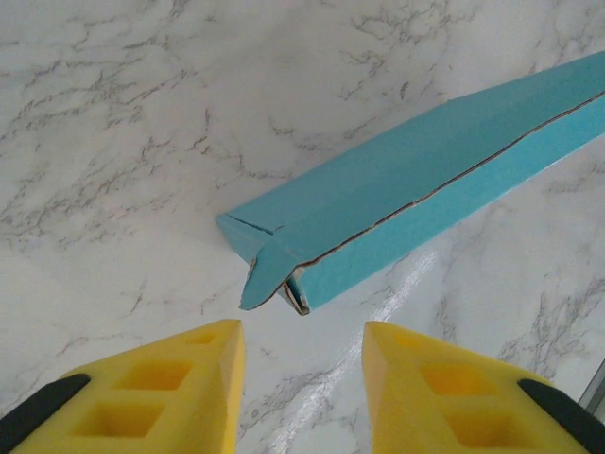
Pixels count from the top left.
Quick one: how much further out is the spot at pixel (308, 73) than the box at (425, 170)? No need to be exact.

0.12 m

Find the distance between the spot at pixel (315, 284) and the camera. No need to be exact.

0.12 m

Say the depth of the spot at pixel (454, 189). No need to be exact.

0.13 m

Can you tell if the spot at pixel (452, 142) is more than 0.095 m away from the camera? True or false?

true

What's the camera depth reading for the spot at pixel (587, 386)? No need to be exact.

0.33 m

